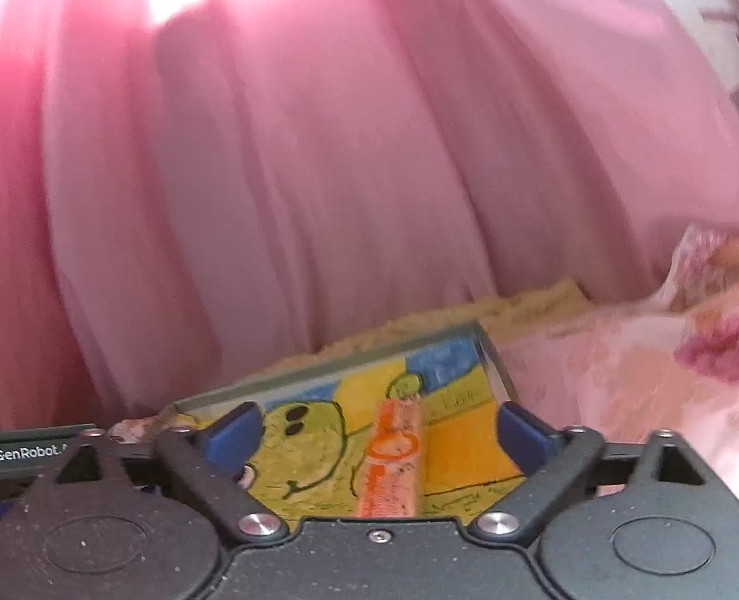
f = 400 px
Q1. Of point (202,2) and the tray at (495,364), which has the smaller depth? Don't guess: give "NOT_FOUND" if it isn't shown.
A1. the tray at (495,364)

